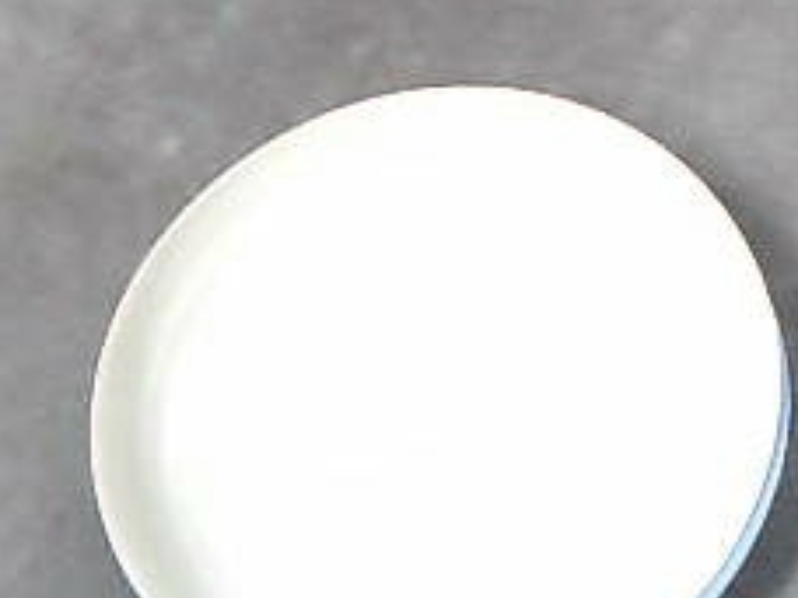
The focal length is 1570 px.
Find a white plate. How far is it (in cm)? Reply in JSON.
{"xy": [446, 400], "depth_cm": 47.2}
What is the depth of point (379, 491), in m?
0.462
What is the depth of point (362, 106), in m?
0.522
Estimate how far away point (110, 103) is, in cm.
59.1
